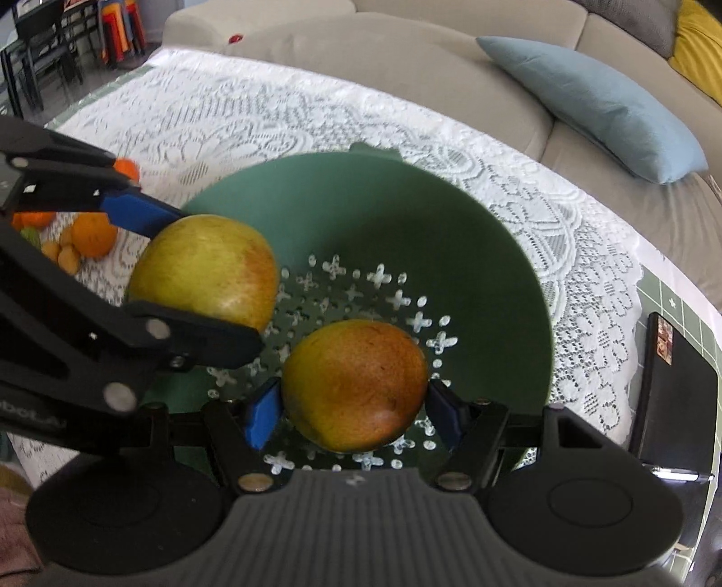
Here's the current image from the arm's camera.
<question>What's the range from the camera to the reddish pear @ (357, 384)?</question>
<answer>Looks like 11.5 cm.</answer>
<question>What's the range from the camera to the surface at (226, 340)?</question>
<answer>Looks like 10.9 cm.</answer>
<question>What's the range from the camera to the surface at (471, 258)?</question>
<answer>Looks like 18.3 cm.</answer>
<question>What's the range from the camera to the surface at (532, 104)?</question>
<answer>Looks like 47.8 cm.</answer>
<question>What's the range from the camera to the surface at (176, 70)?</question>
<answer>Looks like 46.5 cm.</answer>
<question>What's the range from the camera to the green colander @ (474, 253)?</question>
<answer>Looks like 18.1 cm.</answer>
